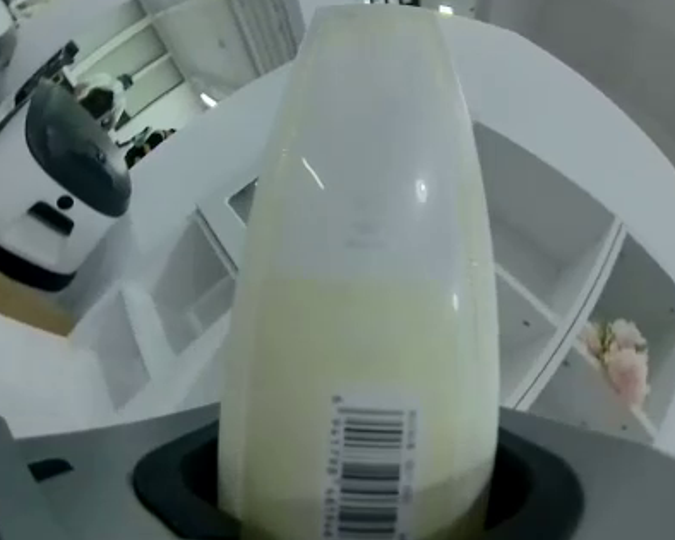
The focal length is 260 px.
1. distance from camera to the spot at pixel (413,203)?
a: 1.6 inches
b: 2.7 inches
c: 4.6 inches
b: 2.7 inches
2. The spot at pixel (581,264) — depth?
a: 34.6 inches
b: 16.5 inches
c: 7.9 inches
b: 16.5 inches
3. Who's closer to the camera, the spot at pixel (393,261) or the spot at pixel (509,321)?
a: the spot at pixel (509,321)
b: the spot at pixel (393,261)
b: the spot at pixel (393,261)
4. Work out how far the spot at pixel (518,396) is from the camera's viewpoint.
a: 8.1 inches
b: 16.2 inches
c: 23.0 inches
d: 11.5 inches
d: 11.5 inches
5. Depth to the spot at pixel (331,47), please.
a: 8.5 inches
b: 3.7 inches
c: 5.6 inches
b: 3.7 inches
6. Find the distance between the spot at pixel (461,252) and the camera.
a: 1.2 inches
b: 2.6 inches
b: 2.6 inches
7. What's the spatial distance between the spot at pixel (413,203) and the spot at pixel (393,261)?
a: 0.7 inches
b: 1.2 inches
a: 0.7 inches
